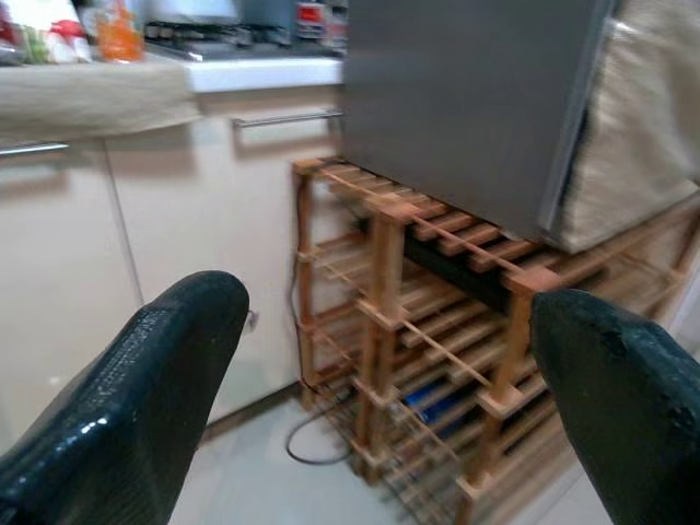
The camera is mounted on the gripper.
the beige curtain at (640,97) depth value: 42.8 cm
the spot at pixel (376,210) depth value: 60.5 cm
the spot at pixel (294,47) depth value: 82.8 cm
the spot at pixel (233,427) depth value: 98.7 cm
the spot at pixel (628,338) depth value: 7.2 cm
the spot at pixel (453,305) depth value: 71.7 cm
the spot at pixel (90,144) z distance from camera: 56.7 cm
distance the beige curtain at (640,97) to the spot at pixel (298,398): 90.3 cm
